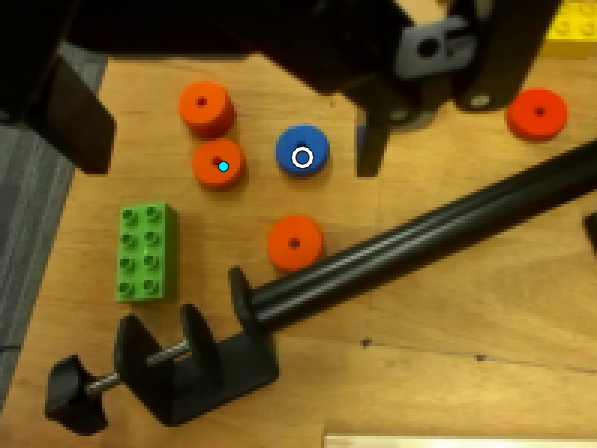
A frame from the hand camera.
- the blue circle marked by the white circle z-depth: 31.0 cm
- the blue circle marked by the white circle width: 3.8 cm
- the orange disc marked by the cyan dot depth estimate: 31.6 cm
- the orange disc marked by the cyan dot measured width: 3.6 cm
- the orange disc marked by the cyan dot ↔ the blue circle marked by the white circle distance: 5.5 cm
